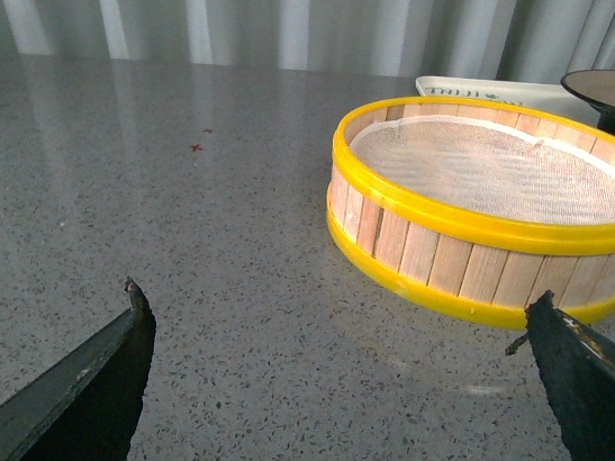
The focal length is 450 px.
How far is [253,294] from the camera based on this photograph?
263mm

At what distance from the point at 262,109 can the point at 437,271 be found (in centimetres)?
37.6

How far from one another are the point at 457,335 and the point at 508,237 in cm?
6.1

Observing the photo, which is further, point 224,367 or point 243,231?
point 243,231

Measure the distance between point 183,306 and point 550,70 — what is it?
70.4 cm

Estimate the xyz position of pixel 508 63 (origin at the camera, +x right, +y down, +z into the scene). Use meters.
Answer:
(0.330, -0.274, 0.735)

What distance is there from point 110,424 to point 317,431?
129 mm

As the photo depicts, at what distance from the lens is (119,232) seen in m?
0.309

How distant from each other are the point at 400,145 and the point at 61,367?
34.4 cm

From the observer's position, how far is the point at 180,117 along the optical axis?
51.4 centimetres

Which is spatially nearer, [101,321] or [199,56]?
[101,321]

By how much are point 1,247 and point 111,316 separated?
11.1cm

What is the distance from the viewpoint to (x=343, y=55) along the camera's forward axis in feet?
2.384

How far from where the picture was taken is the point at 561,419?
9.1cm

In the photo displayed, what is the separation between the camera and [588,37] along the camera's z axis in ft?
2.197

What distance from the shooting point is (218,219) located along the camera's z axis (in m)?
0.330

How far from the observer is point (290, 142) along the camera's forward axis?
18.22 inches

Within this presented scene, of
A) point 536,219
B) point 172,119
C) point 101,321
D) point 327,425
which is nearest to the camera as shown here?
point 327,425

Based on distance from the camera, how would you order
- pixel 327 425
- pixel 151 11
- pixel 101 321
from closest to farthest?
pixel 327 425 < pixel 101 321 < pixel 151 11

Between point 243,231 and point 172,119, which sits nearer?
point 243,231

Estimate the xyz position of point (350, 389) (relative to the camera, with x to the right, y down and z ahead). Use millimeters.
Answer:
(20, 74, 211)

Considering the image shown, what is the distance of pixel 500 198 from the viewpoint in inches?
12.64

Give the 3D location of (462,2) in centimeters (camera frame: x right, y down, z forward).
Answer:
(23.4, -34.4, 67.2)
